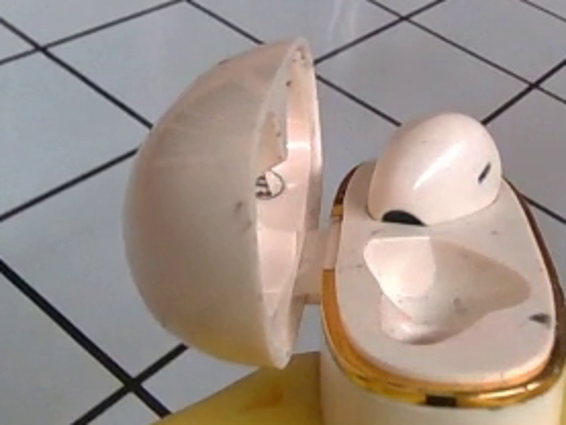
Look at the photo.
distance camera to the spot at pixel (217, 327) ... 7.3 cm
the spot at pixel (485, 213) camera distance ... 8.6 cm
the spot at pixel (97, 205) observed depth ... 36.4 cm
